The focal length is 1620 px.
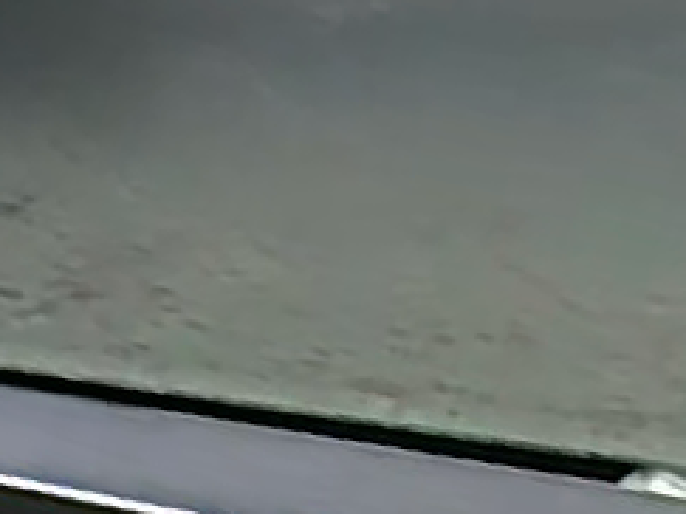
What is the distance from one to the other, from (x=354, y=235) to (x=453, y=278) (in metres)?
0.047

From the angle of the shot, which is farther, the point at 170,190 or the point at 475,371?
the point at 170,190

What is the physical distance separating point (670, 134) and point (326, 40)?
0.200 m

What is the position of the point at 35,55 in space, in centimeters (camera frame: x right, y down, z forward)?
(-14.2, -9.3, 73.8)

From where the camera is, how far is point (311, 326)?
18.27 inches

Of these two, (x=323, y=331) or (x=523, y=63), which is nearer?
(x=323, y=331)

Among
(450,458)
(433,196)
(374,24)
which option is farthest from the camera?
(374,24)

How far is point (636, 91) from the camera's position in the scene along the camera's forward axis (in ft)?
2.021

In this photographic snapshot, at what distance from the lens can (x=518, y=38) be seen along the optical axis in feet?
2.261

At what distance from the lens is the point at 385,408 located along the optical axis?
41.7cm

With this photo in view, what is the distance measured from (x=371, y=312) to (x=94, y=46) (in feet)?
1.045

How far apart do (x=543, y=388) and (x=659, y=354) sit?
33mm

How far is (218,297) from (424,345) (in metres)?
0.072

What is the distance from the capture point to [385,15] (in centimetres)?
74.8

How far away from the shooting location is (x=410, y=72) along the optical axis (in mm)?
667

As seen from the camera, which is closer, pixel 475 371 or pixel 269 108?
pixel 475 371

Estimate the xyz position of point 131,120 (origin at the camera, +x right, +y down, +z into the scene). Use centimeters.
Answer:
(-8.5, -5.5, 64.3)

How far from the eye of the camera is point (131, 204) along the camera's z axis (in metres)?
0.562

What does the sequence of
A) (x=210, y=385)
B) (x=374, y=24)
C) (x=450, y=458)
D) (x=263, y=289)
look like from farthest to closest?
1. (x=374, y=24)
2. (x=263, y=289)
3. (x=210, y=385)
4. (x=450, y=458)

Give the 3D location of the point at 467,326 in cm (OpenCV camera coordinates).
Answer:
(3.4, 1.9, 45.4)

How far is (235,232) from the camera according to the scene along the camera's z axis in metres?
0.530

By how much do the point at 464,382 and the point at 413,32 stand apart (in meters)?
0.325

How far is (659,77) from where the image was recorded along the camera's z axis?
0.628 m
